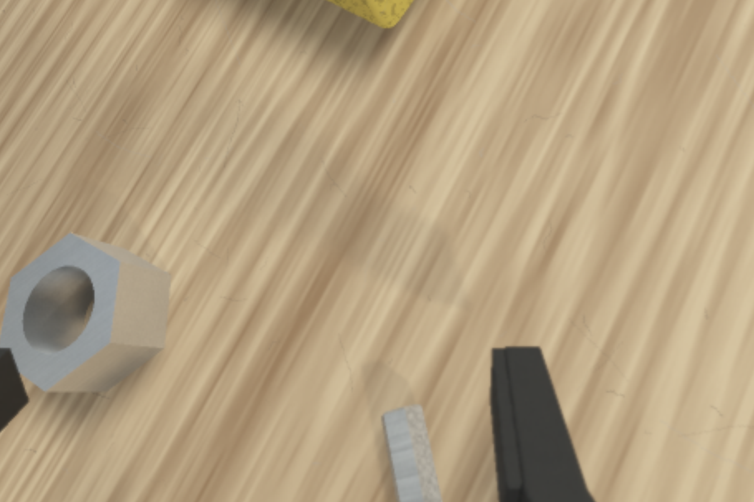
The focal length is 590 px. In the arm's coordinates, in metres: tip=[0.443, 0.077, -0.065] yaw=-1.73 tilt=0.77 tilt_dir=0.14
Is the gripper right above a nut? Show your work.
Nut: at (62, 310)
Going straight down, the gripper lands at: (338, 378)
Offset right in the picture: about -0.074 m
Offset up in the picture: about 0.018 m
Picture right, in the arm's axes = (cos(yaw), sin(yaw)) = (cos(-1.73), sin(-1.73)) = (-0.159, -0.987)
Picture up, in the arm's axes = (-sin(yaw), cos(yaw)) = (0.987, -0.159)
Move = offset right * picture right + offset up * picture up = -0.074 * (-0.159, -0.987) + 0.018 * (0.987, -0.159) = (0.030, 0.070) m
Goal = tip + move = (0.443, 0.077) + (0.030, 0.070) = (0.473, 0.147) m
Distance to move = sqrt(0.030^2 + 0.070^2) = 0.076 m
Lined up (within 0.02 m)? 0.076 >= 0.02, so no
